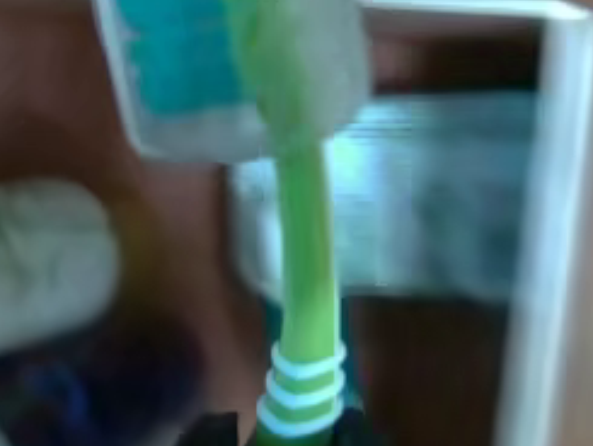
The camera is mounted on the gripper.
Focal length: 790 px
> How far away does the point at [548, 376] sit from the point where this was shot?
22.4 cm
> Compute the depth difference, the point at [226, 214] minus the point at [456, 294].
4.3 cm
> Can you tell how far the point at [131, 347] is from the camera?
24.3 cm
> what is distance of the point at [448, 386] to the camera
23.3 cm
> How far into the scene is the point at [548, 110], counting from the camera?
18.9 cm
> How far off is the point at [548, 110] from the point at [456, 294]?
5.2 cm
